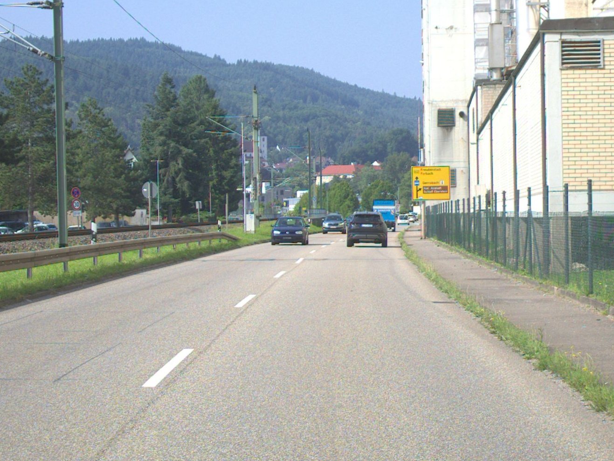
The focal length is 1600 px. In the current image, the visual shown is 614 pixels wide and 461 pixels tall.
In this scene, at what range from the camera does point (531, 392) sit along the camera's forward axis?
1427cm

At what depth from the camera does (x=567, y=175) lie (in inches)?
1269

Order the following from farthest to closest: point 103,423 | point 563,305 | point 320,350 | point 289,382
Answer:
point 563,305
point 320,350
point 289,382
point 103,423

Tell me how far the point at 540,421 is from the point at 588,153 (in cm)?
2056

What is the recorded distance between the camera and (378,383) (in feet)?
48.4

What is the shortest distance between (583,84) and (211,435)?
22266 mm

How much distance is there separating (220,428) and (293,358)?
5.67 metres

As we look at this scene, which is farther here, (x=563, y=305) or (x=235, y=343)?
(x=563, y=305)

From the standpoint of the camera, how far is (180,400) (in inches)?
524

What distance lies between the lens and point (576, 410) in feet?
42.3

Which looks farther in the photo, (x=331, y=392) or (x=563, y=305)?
(x=563, y=305)

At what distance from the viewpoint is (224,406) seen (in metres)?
13.0

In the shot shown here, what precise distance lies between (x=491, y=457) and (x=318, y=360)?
6.73m

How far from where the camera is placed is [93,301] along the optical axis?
2802 centimetres

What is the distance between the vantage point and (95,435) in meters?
11.2

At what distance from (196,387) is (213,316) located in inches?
391

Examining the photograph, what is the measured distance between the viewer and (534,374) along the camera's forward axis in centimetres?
1571

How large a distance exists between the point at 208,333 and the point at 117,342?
2052 mm

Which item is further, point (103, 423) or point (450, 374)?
point (450, 374)

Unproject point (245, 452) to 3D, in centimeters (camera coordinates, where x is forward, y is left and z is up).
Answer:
(1049, 40, -145)

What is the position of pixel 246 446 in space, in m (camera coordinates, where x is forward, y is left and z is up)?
(10.75, 0.40, -1.44)

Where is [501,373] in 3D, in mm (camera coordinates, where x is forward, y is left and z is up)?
(15781, -1927, -1411)

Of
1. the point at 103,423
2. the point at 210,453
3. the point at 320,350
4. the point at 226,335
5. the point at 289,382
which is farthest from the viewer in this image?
the point at 226,335
